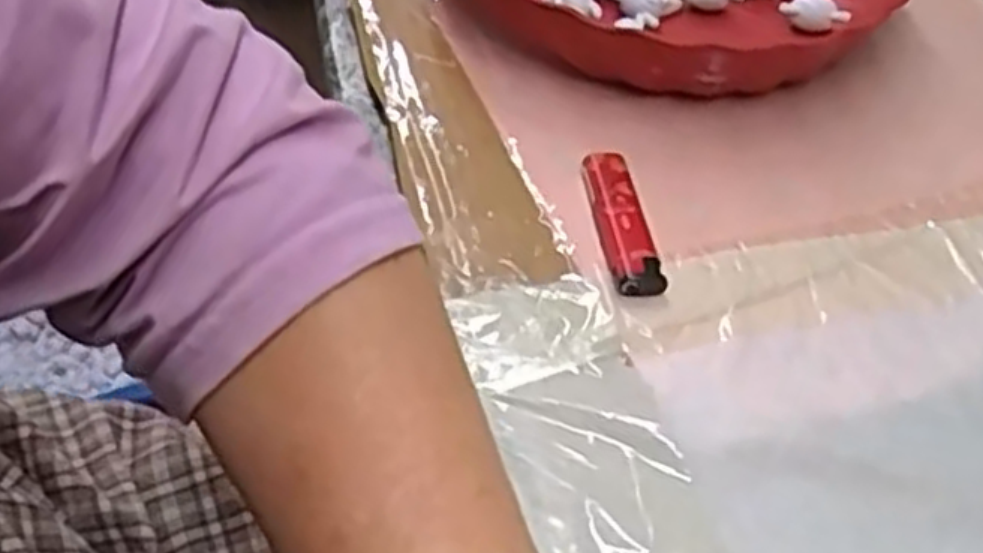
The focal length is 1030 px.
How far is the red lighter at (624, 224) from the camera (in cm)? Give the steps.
Edge pixels: (596, 153), (645, 297)
Physical span ≈ 6.1 cm
Apparent span = √((645 − 596)² + (297 − 153)²) = 152 px
Depth = focal length × physical span ÷ apparent span = 1030 × 6.1 ÷ 152 = 41.3 cm
